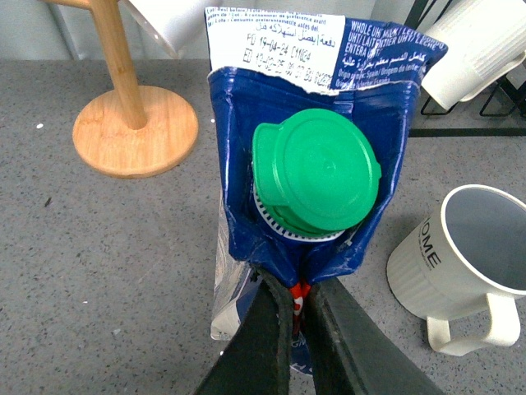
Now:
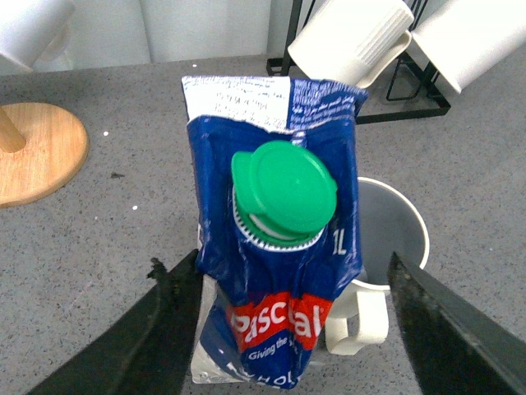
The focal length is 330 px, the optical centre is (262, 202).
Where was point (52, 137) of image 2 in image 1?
[169, 119]
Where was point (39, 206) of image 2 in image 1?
[158, 181]
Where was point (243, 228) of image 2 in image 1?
moved
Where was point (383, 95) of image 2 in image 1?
[476, 110]
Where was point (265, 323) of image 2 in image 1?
moved
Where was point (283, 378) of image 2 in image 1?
moved
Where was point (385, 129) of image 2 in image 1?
[477, 144]
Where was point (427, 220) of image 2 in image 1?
hidden
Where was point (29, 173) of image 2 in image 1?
[151, 149]
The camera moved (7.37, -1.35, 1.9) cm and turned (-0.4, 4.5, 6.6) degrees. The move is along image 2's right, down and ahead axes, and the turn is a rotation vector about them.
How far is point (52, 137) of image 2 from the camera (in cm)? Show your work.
In image 1: (169, 119)
Lens distortion: small
Corrected for the turn = (169, 119) rotated by (0.4, -4.5, -6.6) degrees = (131, 127)
Parallax in x = 131 - 52 = 79 px
Pixels from centre = 131 - 262 = -131 px
Depth = (focal length * move right - pixels from centre * move ahead) / parallax = (330 * 7.37 - (-131) * 1.9) / 79 = (2432.1 - (-248.9)) / 79 = 2681 / 79 = 33.9 cm
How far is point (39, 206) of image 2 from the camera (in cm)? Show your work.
In image 1: (158, 181)
Lens distortion: small
Corrected for the turn = (158, 181) rotated by (0.4, -4.5, -6.6) degrees = (127, 192)
Parallax in x = 127 - 39 = 88 px
Pixels from centre = 127 - 262 = -135 px
Depth = (focal length * move right - pixels from centre * move ahead) / parallax = (330 * 7.37 - (-135) * 1.9) / 88 = (2432.1 - (-256.5)) / 88 = 2688.6 / 88 = 30.6 cm
